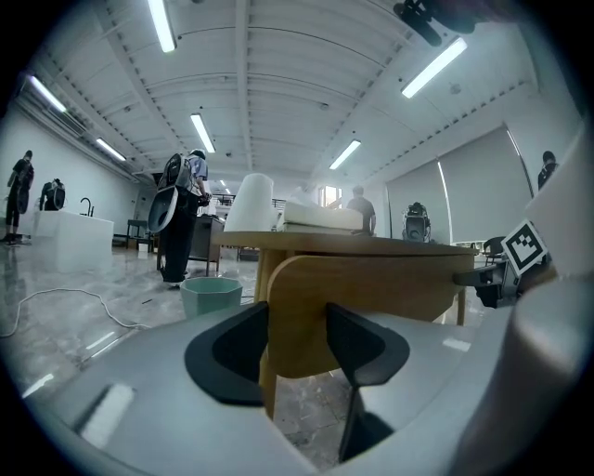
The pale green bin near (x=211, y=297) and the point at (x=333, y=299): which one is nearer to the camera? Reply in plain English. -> Out of the pale green bin near (x=211, y=297) and the point at (x=333, y=299), closest to the camera is the point at (x=333, y=299).
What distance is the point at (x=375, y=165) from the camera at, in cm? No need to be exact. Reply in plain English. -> The point at (x=375, y=165) sits 354 centimetres from the camera.
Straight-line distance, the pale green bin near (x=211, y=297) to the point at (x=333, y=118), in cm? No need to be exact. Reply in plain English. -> The straight-line distance between the pale green bin near (x=211, y=297) and the point at (x=333, y=118) is 322 centimetres.
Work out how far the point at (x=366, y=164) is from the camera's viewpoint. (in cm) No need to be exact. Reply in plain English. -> In this image, the depth of the point at (x=366, y=164) is roughly 355 centimetres.
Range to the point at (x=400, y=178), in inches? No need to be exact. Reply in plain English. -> The point at (x=400, y=178) appears at a camera distance of 127 inches.
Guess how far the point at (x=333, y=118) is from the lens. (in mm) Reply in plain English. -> The point at (x=333, y=118) lies at roughly 2194 millimetres from the camera.
